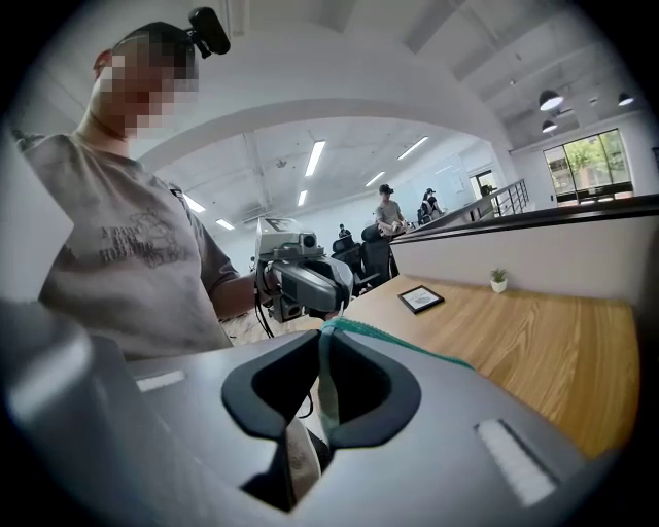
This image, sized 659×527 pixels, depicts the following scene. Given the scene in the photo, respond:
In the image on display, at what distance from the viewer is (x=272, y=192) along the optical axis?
4.601m

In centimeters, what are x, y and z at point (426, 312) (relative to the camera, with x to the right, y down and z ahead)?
(40.8, 23.2, 56.8)

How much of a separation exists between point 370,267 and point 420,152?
5.174m

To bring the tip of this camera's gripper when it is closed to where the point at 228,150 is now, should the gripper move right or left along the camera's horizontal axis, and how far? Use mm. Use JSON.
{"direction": "left", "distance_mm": 1908}

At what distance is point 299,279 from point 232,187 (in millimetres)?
4381

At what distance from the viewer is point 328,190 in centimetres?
587.6

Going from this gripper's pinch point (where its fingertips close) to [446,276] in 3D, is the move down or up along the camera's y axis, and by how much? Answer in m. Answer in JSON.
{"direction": "down", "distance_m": 0.050}

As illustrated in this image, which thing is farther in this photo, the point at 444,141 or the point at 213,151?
the point at 444,141

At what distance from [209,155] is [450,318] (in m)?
3.801

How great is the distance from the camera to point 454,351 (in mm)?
333

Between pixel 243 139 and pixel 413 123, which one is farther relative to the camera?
pixel 413 123

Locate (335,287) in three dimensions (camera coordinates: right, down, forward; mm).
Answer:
(5, 26, 130)

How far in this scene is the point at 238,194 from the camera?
3727 millimetres

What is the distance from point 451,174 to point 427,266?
16.268ft

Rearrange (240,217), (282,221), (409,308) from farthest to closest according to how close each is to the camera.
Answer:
(240,217), (409,308), (282,221)

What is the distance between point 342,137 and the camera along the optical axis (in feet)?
11.143

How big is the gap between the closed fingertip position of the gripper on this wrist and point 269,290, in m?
0.125

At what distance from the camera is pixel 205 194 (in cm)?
299.7

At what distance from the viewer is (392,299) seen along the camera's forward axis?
0.800 m

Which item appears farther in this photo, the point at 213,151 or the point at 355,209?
the point at 355,209

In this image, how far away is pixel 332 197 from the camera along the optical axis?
5918mm

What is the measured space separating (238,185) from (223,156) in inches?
42.66

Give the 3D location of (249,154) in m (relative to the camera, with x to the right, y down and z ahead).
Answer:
(-1.651, -2.119, 2.652)

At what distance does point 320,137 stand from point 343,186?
2.931 meters

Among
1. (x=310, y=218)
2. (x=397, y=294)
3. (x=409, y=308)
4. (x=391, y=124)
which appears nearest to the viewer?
(x=409, y=308)

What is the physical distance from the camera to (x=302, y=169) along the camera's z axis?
13.496 ft

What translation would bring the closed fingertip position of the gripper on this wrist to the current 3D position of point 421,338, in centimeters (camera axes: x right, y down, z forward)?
(32.3, 22.5, 34.3)
